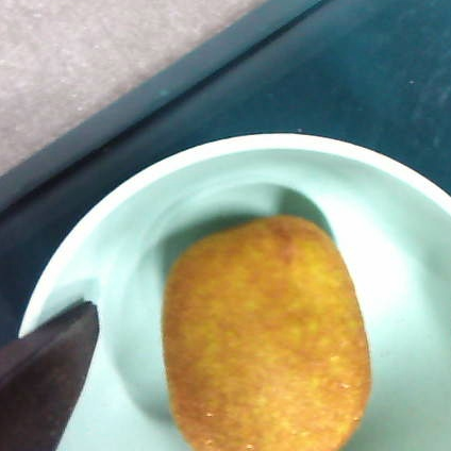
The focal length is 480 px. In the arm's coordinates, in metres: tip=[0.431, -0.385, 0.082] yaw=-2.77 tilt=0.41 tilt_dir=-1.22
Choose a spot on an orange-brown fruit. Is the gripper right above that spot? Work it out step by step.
Orange-brown fruit: at (265, 339)
Where the gripper would land: (283, 311)
Error right in the picture ≈ -0.005 m
Error up in the picture ≈ -0.007 m
Picture right, in the arm's axes = (cos(yaw), sin(yaw)) = (cos(-2.77), sin(-2.77)) = (-0.932, -0.363)
Picture up, in the arm's axes = (-sin(yaw), cos(yaw)) = (0.363, -0.932)
Move = error right × picture right + error up × picture up = -0.005 × (-0.932, -0.363) + (-0.007) × (0.363, -0.932) = (0.002, 0.008) m
New position = tip + move = (0.431, -0.385) + (0.002, 0.008) = (0.433, -0.377) m
Distance to move = √(0.002² + 0.008²) = 0.008 m
Lined up (within 0.02 m)? 0.008 < 0.02, so yes
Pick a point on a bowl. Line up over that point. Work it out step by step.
Bowl: at (410, 228)
Where the gripper would land: (283, 311)
Error right in the picture ≈ 0.038 m
Error up in the picture ≈ 0.022 m
Picture right, in the arm's axes = (cos(yaw), sin(yaw)) = (cos(-2.77), sin(-2.77)) = (-0.932, -0.363)
Picture up, in the arm's axes = (-sin(yaw), cos(yaw)) = (0.363, -0.932)
Move = error right × picture right + error up × picture up = 0.038 × (-0.932, -0.363) + 0.022 × (0.363, -0.932) = (-0.027, -0.034) m
New position = tip + move = (0.431, -0.385) + (-0.027, -0.034) = (0.404, -0.419) m
Distance to move = √((-0.027)² + (-0.034)²) = 0.043 m
Lined up before moving (within 0.02 m)? 0.043 ≥ 0.02, so no
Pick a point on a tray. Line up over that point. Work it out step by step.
Tray: at (443, 79)
Where the gripper would land: (283, 311)
Error right in the picture ≈ 0.057 m
Error up in the picture ≈ 0.073 m
Picture right, in the arm's axes = (cos(yaw), sin(yaw)) = (cos(-2.77), sin(-2.77)) = (-0.932, -0.363)
Picture up, in the arm's axes = (-sin(yaw), cos(yaw)) = (0.363, -0.932)
Move = error right × picture right + error up × picture up = 0.057 × (-0.932, -0.363) + 0.073 × (0.363, -0.932) = (-0.027, -0.089) m
New position = tip + move = (0.431, -0.385) + (-0.027, -0.089) = (0.404, -0.474) m
Distance to move = √((-0.027)² + (-0.089)²) = 0.093 m
Lined up before moving (within 0.02 m)? 0.093 ≥ 0.02, so no
